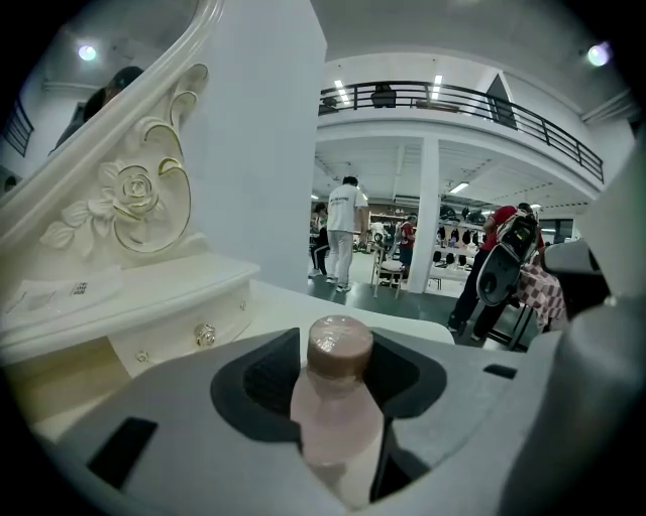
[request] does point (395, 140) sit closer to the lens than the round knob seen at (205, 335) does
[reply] no
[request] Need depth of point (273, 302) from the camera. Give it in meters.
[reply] 0.272 m
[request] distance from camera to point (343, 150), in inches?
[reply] 101.8 in
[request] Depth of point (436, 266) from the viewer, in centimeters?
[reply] 245.4 cm
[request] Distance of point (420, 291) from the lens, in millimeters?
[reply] 2066 mm
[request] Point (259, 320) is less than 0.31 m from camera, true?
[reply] yes
